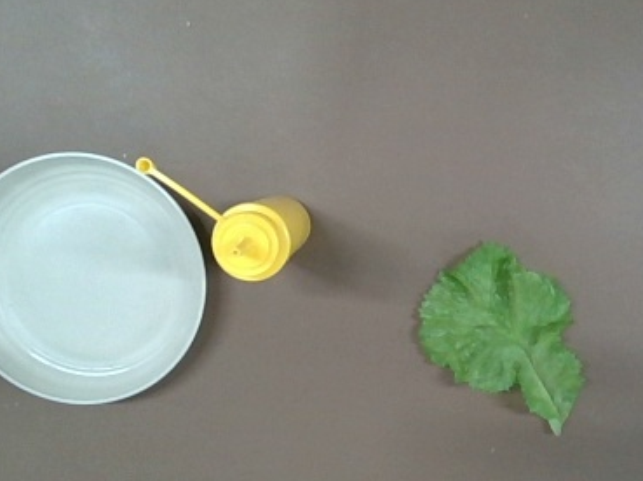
- Tell me how wide the leaf at 495,318 is. Answer in meters. Leave out the unit.
= 0.144
- What distance separates the leaf at 495,318 from the camera? Answer in meters. Leave out the unit.
= 0.554
